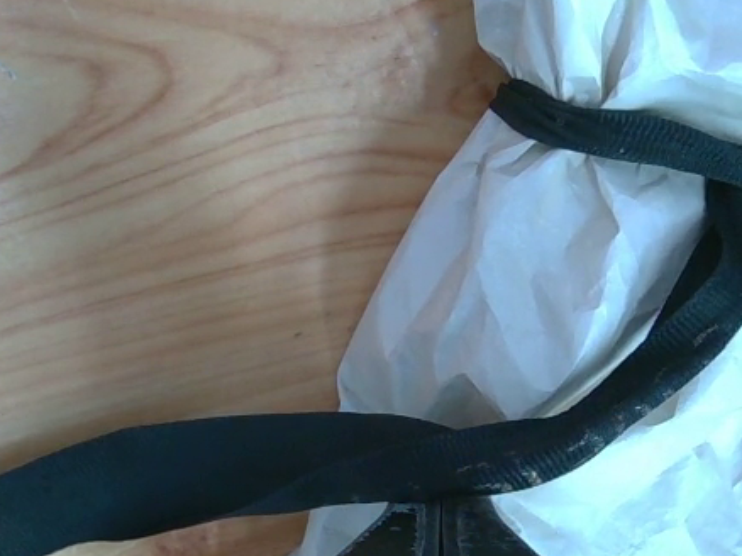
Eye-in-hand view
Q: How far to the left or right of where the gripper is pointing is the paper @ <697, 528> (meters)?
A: right by 0.058
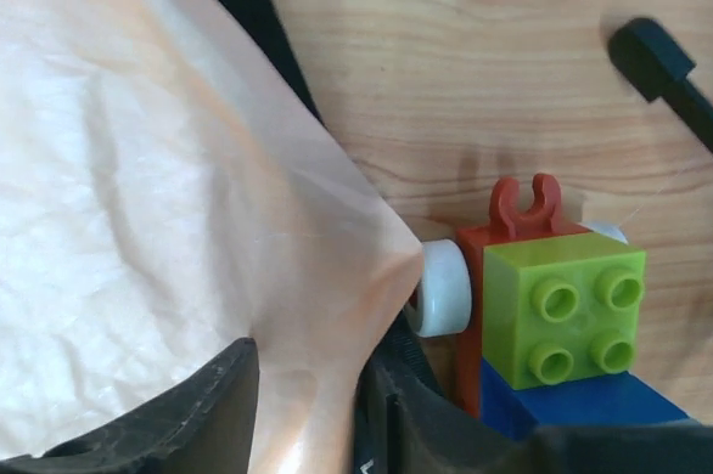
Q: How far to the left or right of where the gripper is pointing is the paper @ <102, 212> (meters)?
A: left by 0.055
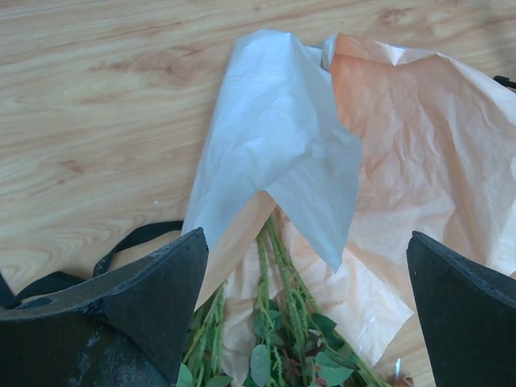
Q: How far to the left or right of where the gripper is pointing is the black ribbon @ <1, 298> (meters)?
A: left by 0.313
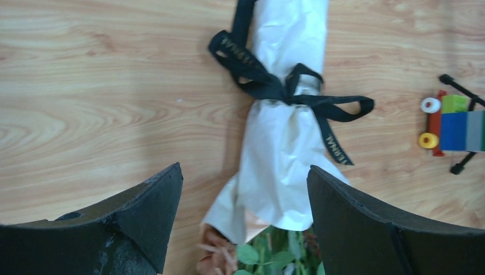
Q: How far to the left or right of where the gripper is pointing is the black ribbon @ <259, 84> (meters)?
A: right by 0.016
